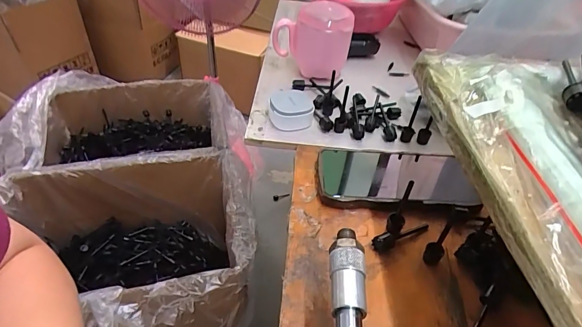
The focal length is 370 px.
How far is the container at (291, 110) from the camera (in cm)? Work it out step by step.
Edges: (268, 109), (315, 109)
Real span ≈ 6.0 cm
Span in the image = 315 − 268 = 47 px
Distance = focal length × real span / span in the image = 370 × 6.0 / 47 = 47.2 cm
